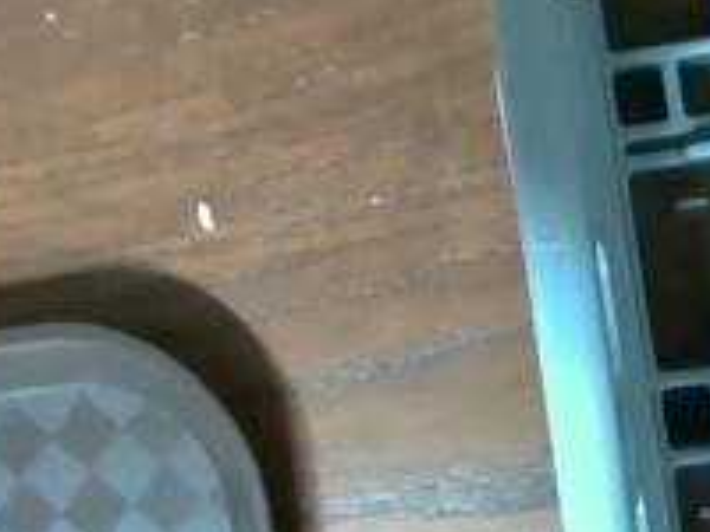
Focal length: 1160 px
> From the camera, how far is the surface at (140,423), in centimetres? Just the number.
27.5
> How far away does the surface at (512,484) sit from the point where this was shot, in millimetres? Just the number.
260
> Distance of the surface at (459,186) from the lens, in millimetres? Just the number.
262
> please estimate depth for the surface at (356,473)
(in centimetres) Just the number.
26.8
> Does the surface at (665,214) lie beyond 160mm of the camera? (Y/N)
Y
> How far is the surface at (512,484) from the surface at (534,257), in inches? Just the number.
4.4
